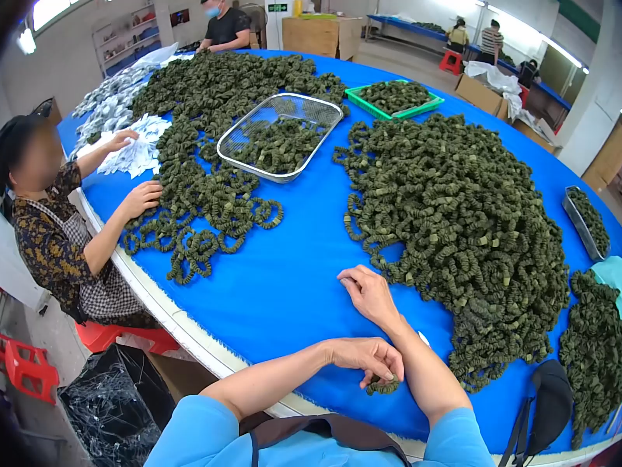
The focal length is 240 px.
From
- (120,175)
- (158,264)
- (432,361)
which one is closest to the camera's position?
(432,361)

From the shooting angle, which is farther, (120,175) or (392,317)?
(120,175)

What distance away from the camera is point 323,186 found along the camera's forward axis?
0.61 meters

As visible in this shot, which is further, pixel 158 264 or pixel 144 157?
pixel 144 157

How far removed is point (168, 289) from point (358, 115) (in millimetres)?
825

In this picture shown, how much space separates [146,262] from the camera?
0.49 m

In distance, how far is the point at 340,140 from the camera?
2.337 feet

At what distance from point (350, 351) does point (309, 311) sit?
0.13 meters

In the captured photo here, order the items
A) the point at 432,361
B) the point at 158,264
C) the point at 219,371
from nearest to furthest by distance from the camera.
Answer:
the point at 432,361, the point at 219,371, the point at 158,264

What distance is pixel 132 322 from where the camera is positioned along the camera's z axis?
0.69 metres

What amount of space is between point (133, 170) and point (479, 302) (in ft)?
3.57

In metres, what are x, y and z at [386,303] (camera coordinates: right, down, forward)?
(0.130, 0.123, 0.391)

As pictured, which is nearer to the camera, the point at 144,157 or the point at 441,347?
the point at 441,347

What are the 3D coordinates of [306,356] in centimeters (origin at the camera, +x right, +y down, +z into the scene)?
(-0.9, 19.9, 35.1)

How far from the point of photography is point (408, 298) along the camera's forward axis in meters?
0.45

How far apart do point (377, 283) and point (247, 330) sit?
25.9 centimetres

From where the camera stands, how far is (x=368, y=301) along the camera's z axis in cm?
39.7

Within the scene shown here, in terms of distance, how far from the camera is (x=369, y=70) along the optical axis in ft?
3.76

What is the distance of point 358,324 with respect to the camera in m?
0.43

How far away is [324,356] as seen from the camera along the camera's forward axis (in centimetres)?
35.5

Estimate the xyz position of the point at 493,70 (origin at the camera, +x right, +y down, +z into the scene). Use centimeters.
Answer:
(258.0, -234.8, 205.8)

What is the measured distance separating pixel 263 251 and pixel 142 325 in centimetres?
74.5

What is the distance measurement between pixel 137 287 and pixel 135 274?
0.04 meters
